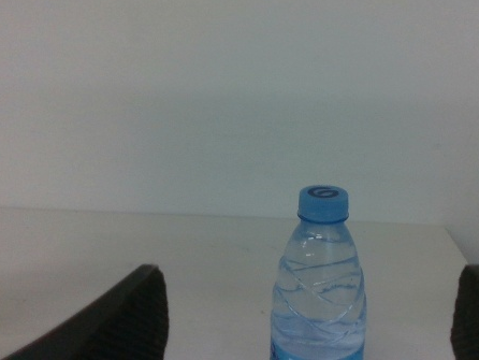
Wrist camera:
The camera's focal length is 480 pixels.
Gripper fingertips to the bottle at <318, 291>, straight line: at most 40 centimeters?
yep
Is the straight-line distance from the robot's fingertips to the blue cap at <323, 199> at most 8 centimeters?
nope
